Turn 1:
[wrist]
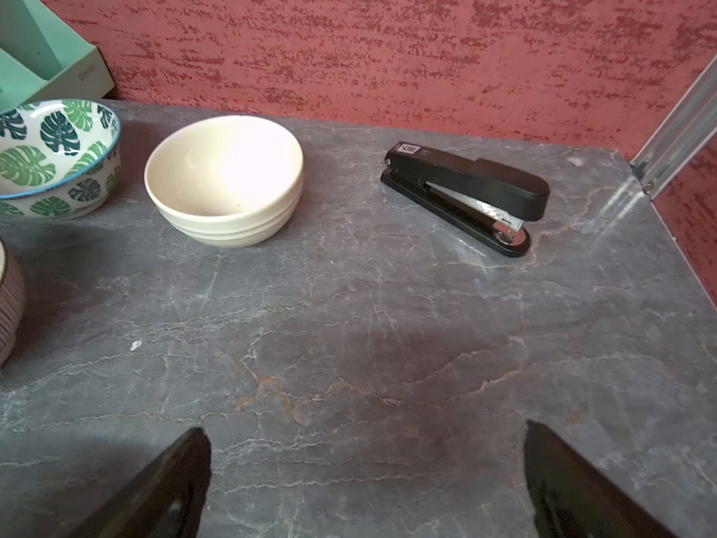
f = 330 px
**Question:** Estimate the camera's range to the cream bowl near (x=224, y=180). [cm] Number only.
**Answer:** 29.2

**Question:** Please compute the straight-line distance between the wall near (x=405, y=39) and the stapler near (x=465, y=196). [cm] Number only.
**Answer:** 18.2

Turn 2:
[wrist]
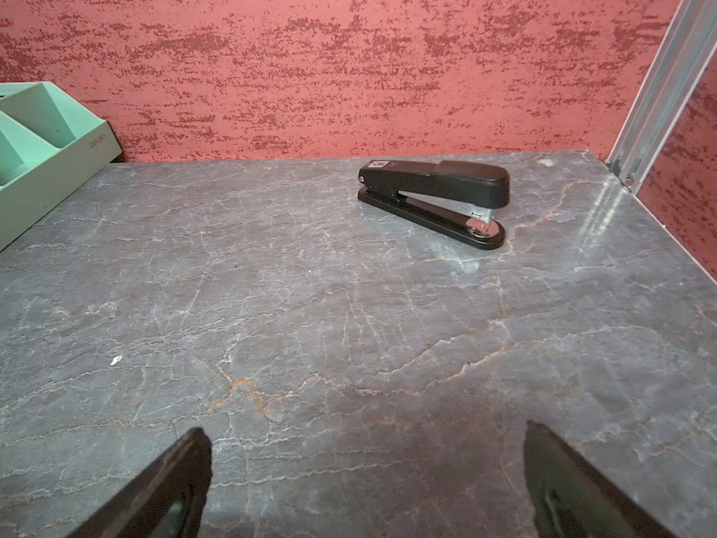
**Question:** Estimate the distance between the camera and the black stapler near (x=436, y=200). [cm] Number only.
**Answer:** 31.5

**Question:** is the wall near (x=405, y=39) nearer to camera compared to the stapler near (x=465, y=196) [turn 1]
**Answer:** No.

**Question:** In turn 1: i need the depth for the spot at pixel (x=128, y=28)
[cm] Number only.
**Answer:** 36.4

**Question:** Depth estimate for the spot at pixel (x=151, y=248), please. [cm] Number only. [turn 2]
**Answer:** 31.5

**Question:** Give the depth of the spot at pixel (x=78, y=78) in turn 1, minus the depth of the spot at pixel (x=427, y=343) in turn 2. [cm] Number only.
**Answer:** 13.1

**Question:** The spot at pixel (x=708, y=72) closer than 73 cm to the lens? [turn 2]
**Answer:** Yes.

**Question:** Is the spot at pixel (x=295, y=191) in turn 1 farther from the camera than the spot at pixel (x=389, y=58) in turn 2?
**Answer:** No.

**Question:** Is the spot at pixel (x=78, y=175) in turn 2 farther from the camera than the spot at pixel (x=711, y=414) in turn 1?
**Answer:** Yes.

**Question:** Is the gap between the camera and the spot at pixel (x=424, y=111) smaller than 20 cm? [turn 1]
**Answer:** No.

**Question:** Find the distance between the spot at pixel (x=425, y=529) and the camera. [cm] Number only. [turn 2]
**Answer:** 16.0

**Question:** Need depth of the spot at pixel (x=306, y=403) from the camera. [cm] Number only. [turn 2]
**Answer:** 20.5

